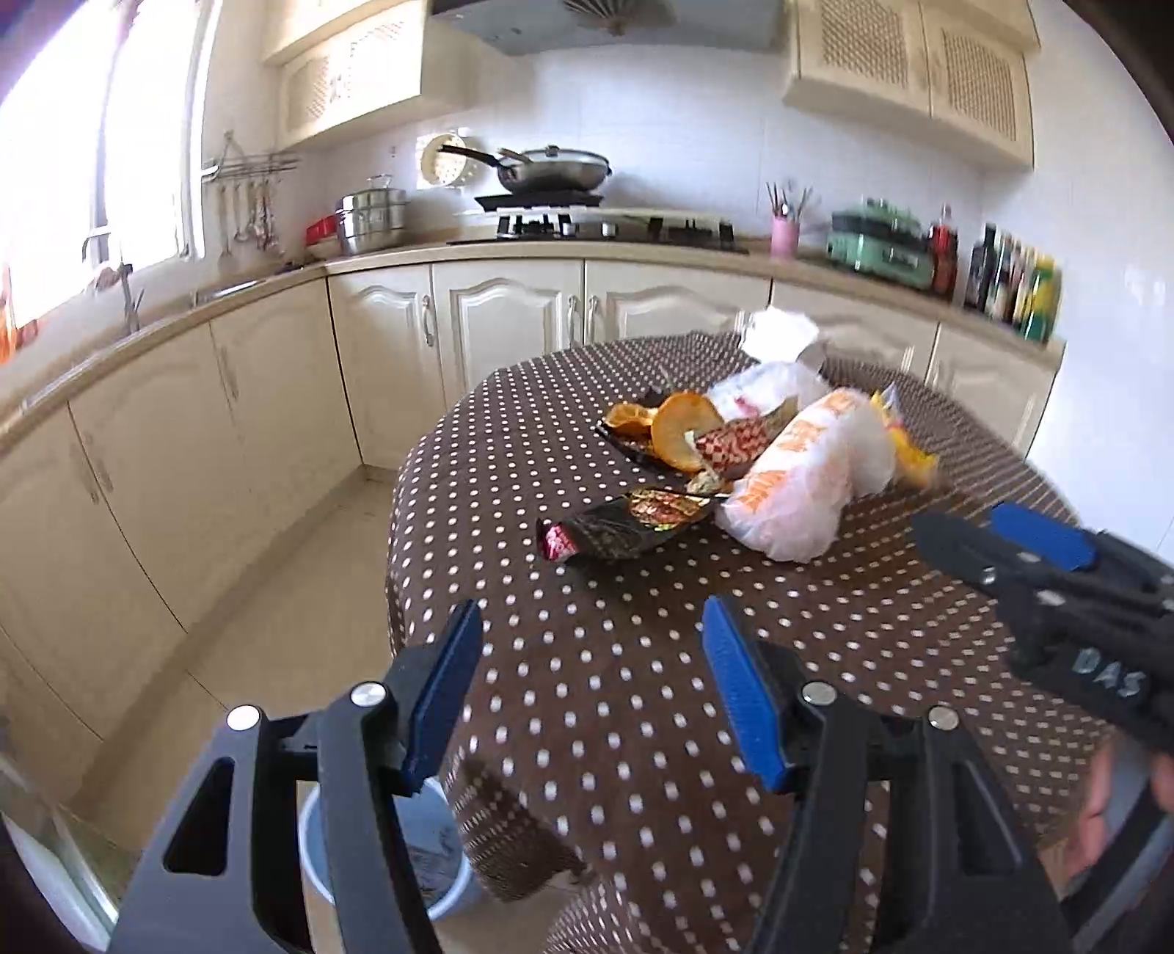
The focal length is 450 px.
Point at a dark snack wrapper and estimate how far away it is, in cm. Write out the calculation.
Position in the image: (624, 525)
Endpoints: (541, 552), (723, 497)
Size in the image = √((723 - 541)² + (552 - 497)²) = 190 px
Real size ≈ 9.3 cm
Distance from the camera = focal length · real size / size in the image = 450 · 9.3 / 190 = 22.0 cm
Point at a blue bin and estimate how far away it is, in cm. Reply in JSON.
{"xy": [434, 859], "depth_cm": 52.9}
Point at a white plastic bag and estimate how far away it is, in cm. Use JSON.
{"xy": [808, 470], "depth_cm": 19.6}
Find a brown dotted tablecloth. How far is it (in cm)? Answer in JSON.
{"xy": [624, 705], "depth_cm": 14.2}
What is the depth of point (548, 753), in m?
0.13
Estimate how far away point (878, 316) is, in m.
0.78
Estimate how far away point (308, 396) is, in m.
1.14
